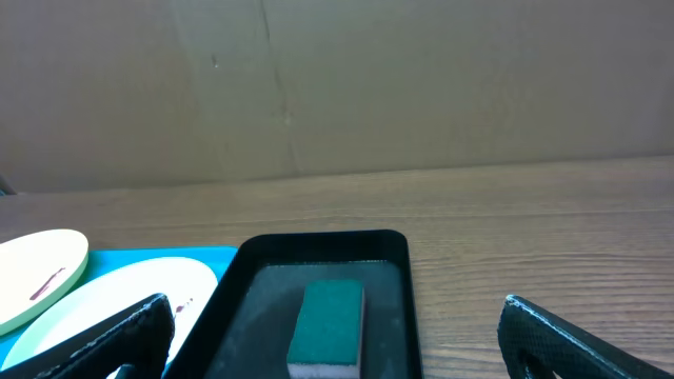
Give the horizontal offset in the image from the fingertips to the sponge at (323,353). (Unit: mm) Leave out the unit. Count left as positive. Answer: 8
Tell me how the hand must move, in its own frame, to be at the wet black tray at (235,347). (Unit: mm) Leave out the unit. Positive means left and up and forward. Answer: [92, -192, 151]
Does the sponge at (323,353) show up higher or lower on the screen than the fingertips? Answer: lower
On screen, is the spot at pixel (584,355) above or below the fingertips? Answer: below
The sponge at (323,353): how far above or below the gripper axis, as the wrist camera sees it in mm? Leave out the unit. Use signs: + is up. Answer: -152
